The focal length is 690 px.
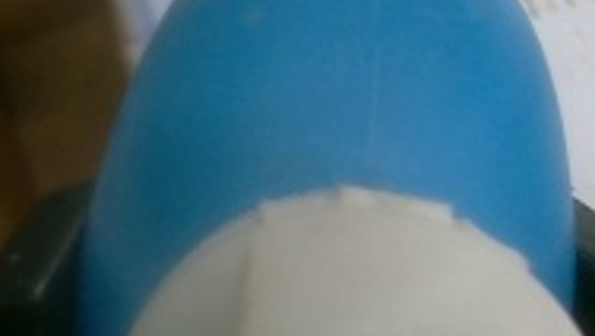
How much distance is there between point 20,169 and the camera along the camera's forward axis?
0.368 m

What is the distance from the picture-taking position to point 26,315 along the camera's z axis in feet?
0.227

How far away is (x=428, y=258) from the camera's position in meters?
0.060

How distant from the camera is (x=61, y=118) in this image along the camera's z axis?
38.7cm

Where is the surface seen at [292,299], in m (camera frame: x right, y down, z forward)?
(-0.001, 0.011, 0.056)

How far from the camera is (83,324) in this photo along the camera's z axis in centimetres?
7.7

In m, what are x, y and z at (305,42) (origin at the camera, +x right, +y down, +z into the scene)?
(0.001, -0.013, 0.075)

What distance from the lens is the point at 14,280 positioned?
7.3cm

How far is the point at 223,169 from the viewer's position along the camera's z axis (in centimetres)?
6.9

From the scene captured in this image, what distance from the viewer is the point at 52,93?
387 mm

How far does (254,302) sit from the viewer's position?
0.056 meters
